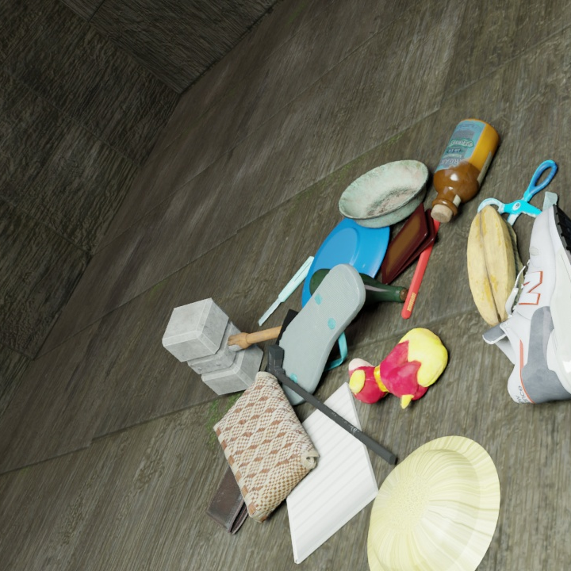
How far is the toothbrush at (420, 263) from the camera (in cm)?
105.1
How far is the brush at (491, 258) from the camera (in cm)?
88.7
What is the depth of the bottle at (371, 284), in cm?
108.4
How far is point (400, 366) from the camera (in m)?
0.877
